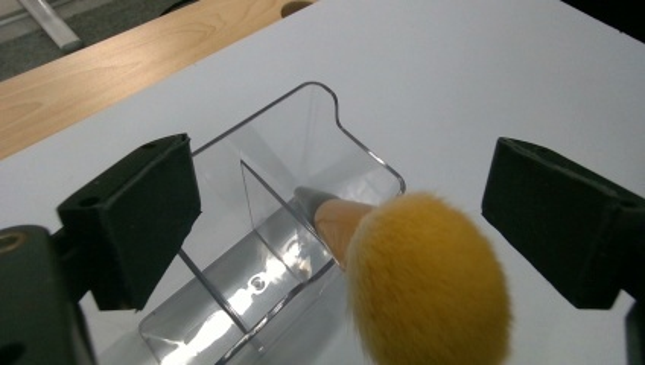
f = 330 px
Which is at less depth: the surface at column 444, row 136 or the surface at column 469, row 312?
the surface at column 469, row 312
whats closer to the camera the surface at column 451, row 157 or the surface at column 219, row 289
the surface at column 219, row 289
Which one is more in the foreground, the surface at column 367, row 143 or the surface at column 343, row 295?
the surface at column 343, row 295
how far is the surface at column 367, row 143 from the surface at column 444, row 136 in real life
Round it.
~7 cm
How far is the surface at column 31, row 145 from me, looking through this camera? Round it.
~23 cm
The surface at column 343, row 295 to the surface at column 219, row 289, how far? Round it.
~7 cm
